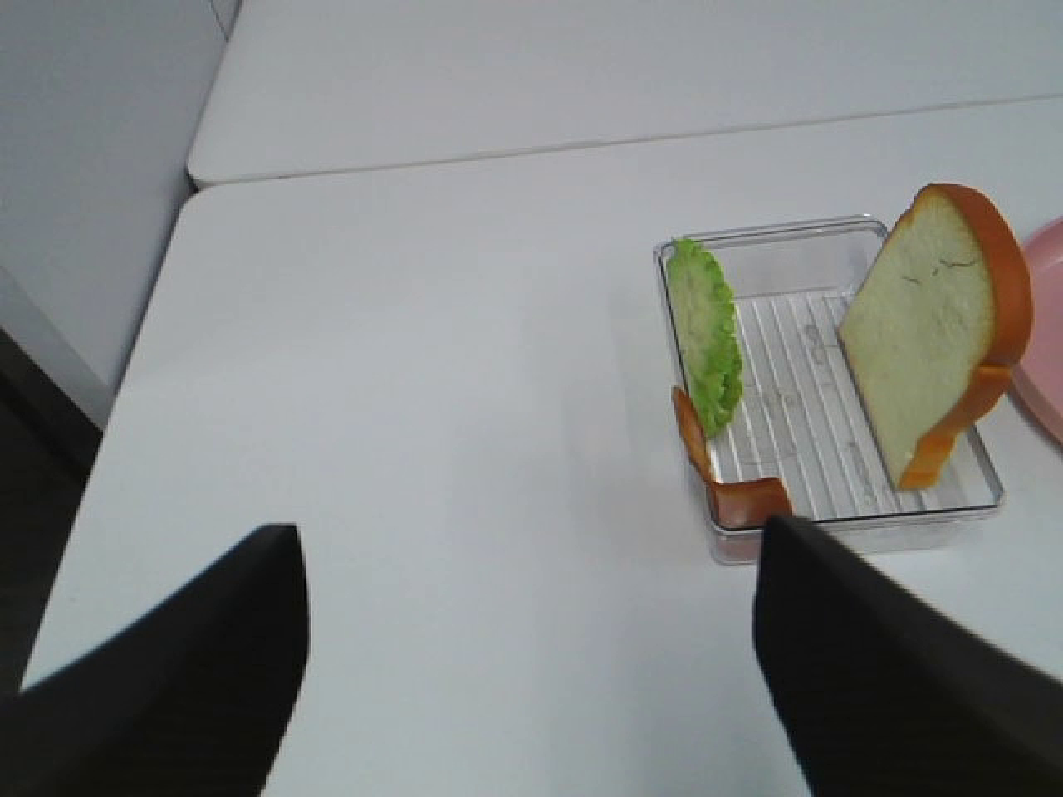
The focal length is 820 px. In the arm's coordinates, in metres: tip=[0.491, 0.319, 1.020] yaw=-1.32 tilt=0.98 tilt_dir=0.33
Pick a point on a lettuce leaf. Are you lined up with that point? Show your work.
Lettuce leaf: pixel (705, 332)
Going straight down, the gripper lands: below the picture
Error right in the picture: about 0.072 m
Error up in the picture: about 0.213 m
Picture right, in the arm's axes = (cos(yaw), sin(yaw)) = (cos(-1.32), sin(-1.32)) = (0.248, -0.969)
Picture up, in the arm's axes = (-sin(yaw), cos(yaw)) = (0.969, 0.248)
Move = error right * picture right + error up * picture up = 0.072 * (0.248, -0.969) + 0.213 * (0.969, 0.248) = (0.224, -0.017) m
Goal = tip + move = (0.491, 0.319) + (0.224, -0.017) = (0.715, 0.302) m
Length of the move = sqrt(0.224^2 + (-0.017)^2) = 0.225 m
Lined up (within 0.02 m)? 0.225 >= 0.02, so no
